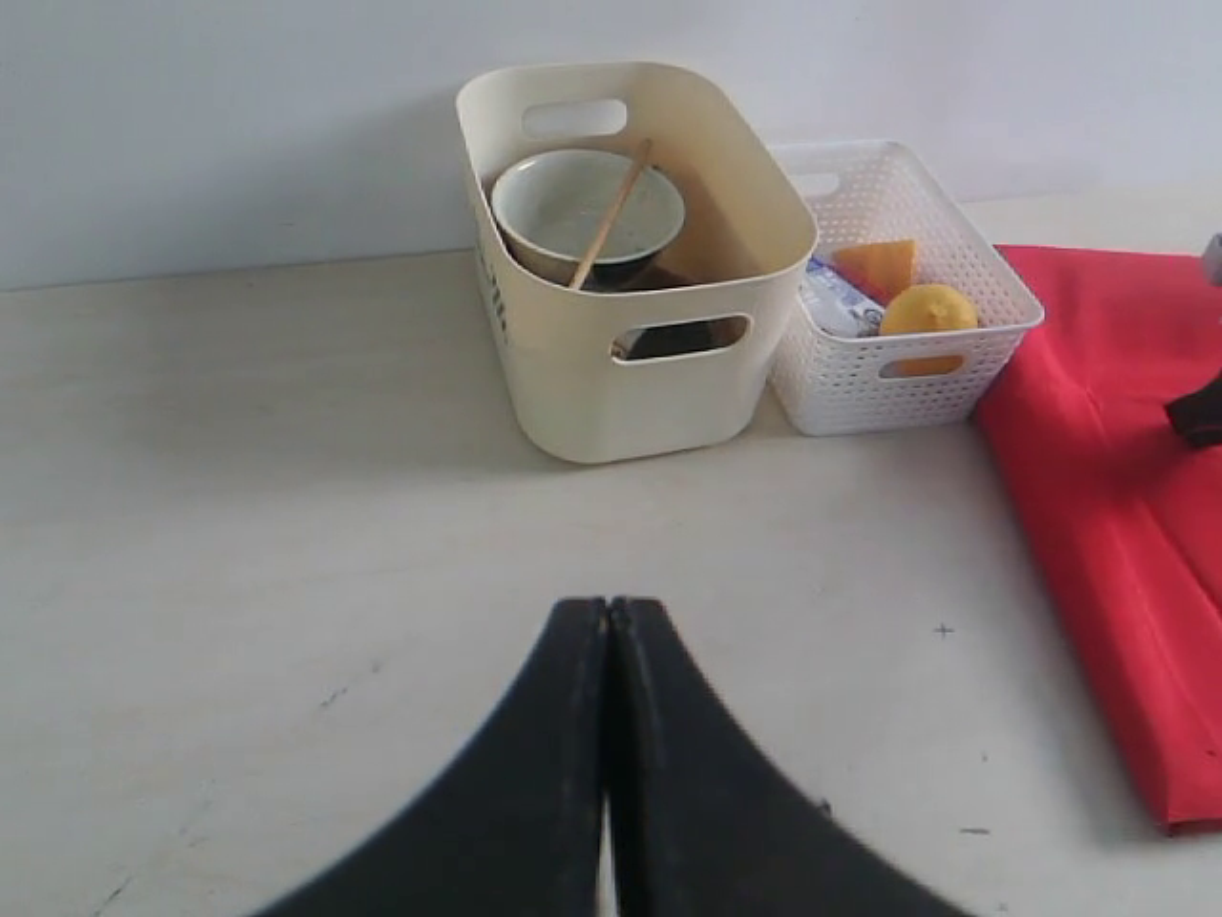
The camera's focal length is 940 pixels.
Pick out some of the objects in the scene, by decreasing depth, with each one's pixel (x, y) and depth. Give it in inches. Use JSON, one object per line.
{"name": "white plastic basket", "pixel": [858, 191], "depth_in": 28.4}
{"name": "white bowl", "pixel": [548, 207], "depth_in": 26.1}
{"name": "blue white packet", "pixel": [837, 306], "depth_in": 24.3}
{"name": "beige plastic bin", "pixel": [749, 234], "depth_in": 23.4}
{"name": "yellow round object", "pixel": [930, 306], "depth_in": 22.3}
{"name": "red cloth", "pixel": [1121, 520], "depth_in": 21.3}

